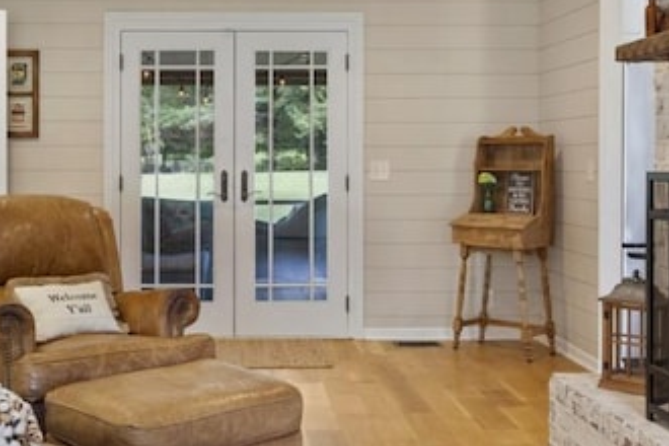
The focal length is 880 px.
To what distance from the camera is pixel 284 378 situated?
479cm

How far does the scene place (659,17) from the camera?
3.23 m

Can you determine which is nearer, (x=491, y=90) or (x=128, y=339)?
(x=128, y=339)

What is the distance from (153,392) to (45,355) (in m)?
0.51

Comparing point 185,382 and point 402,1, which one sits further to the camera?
point 402,1

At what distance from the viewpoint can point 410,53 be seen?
5828mm

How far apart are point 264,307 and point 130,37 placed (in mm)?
1975

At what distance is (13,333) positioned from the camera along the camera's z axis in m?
3.03

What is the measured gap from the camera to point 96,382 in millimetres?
2893

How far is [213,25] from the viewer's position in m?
5.64

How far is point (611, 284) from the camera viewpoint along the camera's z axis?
4880 millimetres

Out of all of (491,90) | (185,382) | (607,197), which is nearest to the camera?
(185,382)

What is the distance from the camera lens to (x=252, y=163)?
18.8 ft

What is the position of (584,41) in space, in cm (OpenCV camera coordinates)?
(141, -104, 514)

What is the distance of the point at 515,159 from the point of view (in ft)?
18.7

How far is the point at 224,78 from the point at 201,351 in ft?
8.90

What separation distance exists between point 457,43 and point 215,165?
178 centimetres

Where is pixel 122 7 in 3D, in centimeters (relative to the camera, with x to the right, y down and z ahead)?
(-138, -140, 556)

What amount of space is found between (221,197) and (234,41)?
3.37 ft

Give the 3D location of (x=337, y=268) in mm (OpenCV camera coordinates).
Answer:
(12, 298, 5865)

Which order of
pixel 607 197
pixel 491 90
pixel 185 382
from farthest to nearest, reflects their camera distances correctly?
pixel 491 90 > pixel 607 197 > pixel 185 382

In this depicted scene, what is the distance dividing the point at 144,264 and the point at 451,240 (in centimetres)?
201
